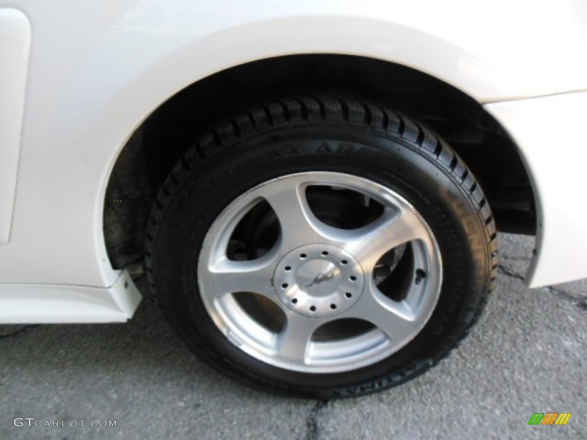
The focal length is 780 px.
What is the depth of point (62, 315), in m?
1.46
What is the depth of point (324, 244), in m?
1.38
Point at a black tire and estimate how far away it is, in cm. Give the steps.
Position in the image: (331, 153)
Edges: (150, 223), (495, 238)
Size in the image = sqrt((495 - 150)^2 + (238 - 223)^2) = 345 px
Physical size: about 59.0 cm
Depth = focal length * physical size / size in the image = 780 * 59.0 / 345 = 133.4 cm
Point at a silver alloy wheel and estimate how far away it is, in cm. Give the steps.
Position in the image: (320, 277)
Edges: (199, 279), (440, 275)
Size in the image = sqrt((440 - 199)^2 + (279 - 275)^2) = 241 px
Physical size: about 43.5 cm
Depth = focal length * physical size / size in the image = 780 * 43.5 / 241 = 140.8 cm
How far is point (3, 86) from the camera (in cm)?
123.9
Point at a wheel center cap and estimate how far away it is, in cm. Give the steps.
Position in the image: (318, 279)
Edges: (273, 278), (364, 281)
Size in the image = sqrt((364 - 273)^2 + (281 - 278)^2) = 91 px
Physical size: about 16.3 cm
Depth = focal length * physical size / size in the image = 780 * 16.3 / 91 = 139.7 cm
